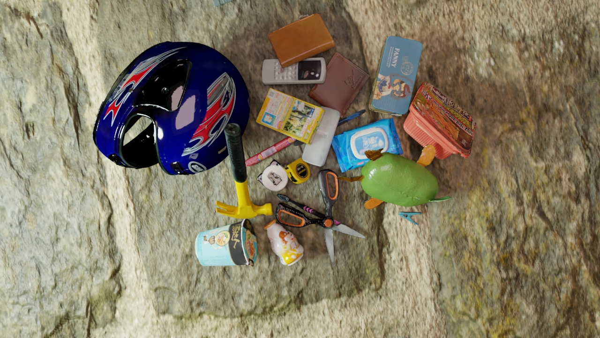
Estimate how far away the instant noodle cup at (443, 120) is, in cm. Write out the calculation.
Edge pixels: (410, 103), (471, 150)
Physical size ≈ 17.0 cm
Apparent size = √((471 - 410)² + (150 - 103)²) = 77 px
Focal length ≈ 430 px
Distance from the camera = focal length × physical size / apparent size = 430 × 17.0 / 77 = 94.9 cm
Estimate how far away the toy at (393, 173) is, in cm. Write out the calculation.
Edge pixels: (338, 177), (449, 198)
Physical size ≈ 25.2 cm
Apparent size = √((449 - 338)² + (198 - 177)²) = 113 px
Distance from the camera = focal length × physical size / apparent size = 430 × 25.2 / 113 = 95.9 cm
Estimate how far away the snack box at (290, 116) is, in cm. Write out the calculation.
Edge pixels: (263, 103), (318, 126)
Physical size ≈ 13.8 cm
Apparent size = √((318 - 263)² + (126 - 103)²) = 60 px
Distance from the camera = focal length × physical size / apparent size = 430 × 13.8 / 60 = 98.9 cm
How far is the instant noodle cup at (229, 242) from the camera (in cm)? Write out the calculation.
Edge pixels: (194, 242), (257, 242)
Physical size ≈ 14.3 cm
Apparent size = 257 - 194 = 63 px
Distance from the camera = focal length × physical size / apparent size = 430 × 14.3 / 63 = 97.6 cm
